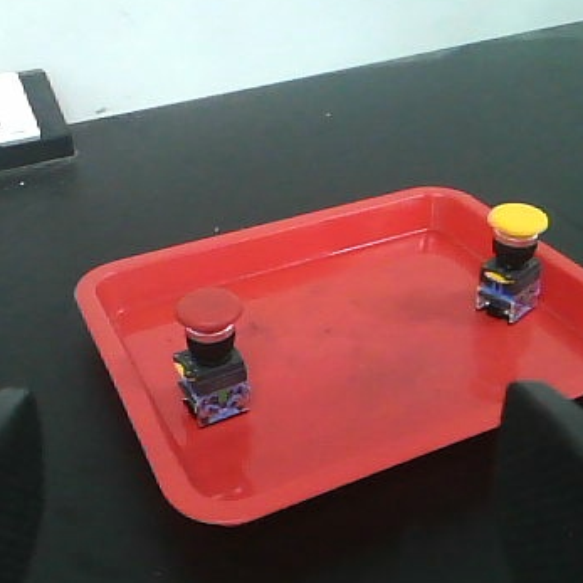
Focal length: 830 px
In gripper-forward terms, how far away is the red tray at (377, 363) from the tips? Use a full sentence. Projected onto the approach axis, the distance from the fingertips to the red tray at (377, 363) comes to 37.0cm.
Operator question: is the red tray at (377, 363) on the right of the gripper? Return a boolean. true
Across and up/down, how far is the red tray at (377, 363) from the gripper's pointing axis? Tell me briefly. Move 7.3cm right and 20.7cm down.
